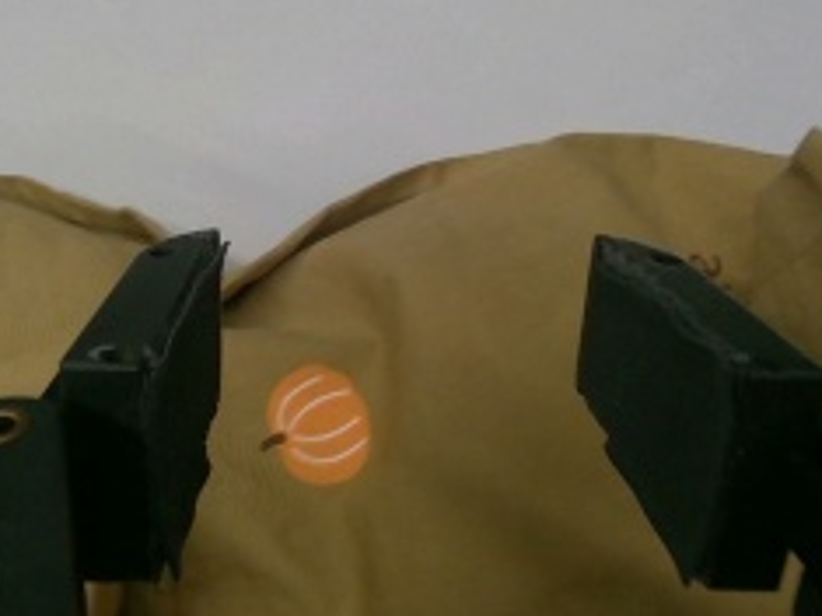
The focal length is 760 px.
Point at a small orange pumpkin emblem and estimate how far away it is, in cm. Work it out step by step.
Pixel: (320, 425)
Edges: (316, 365), (316, 484)
Span in the image = 484 - 365 = 119 px
Physical span ~ 2.7 cm
Depth = focal length * physical span / span in the image = 760 * 2.7 / 119 = 17.2 cm
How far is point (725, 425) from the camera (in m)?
0.07
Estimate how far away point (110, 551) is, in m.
0.07
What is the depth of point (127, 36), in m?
0.29
